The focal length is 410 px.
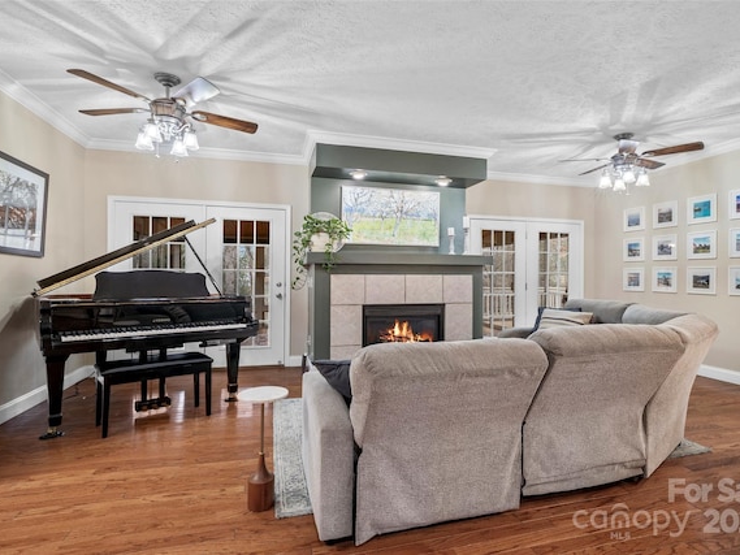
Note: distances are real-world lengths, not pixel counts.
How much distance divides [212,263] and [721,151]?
234 inches

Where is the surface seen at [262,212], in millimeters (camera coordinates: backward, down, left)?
(-5007, -792, 1304)

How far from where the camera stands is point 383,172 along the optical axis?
449 cm

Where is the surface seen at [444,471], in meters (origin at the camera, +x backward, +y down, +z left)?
(-1.77, 0.85, -0.33)

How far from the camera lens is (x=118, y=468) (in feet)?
8.12

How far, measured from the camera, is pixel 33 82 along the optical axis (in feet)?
10.7

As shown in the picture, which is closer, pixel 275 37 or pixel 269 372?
pixel 275 37

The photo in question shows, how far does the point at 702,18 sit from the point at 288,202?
4.08m

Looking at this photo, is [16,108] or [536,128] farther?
[536,128]

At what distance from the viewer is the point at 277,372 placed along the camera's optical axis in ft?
15.7

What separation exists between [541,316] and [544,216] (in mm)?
2484

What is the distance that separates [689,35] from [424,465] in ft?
9.67

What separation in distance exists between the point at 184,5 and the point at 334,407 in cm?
231

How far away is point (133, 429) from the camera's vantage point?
306 cm

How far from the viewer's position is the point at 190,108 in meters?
3.39

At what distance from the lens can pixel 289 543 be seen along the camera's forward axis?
1.78m

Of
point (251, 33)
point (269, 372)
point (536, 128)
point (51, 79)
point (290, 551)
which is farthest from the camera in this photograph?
point (269, 372)

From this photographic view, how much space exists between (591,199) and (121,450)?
6495mm

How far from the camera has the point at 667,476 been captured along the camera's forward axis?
7.49 ft

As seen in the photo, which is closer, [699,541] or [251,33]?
[699,541]

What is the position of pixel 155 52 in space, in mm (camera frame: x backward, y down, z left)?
(-2776, -1502, 1426)

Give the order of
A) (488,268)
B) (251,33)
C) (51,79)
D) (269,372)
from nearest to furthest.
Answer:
(251,33)
(51,79)
(269,372)
(488,268)

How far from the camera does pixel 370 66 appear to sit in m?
2.92
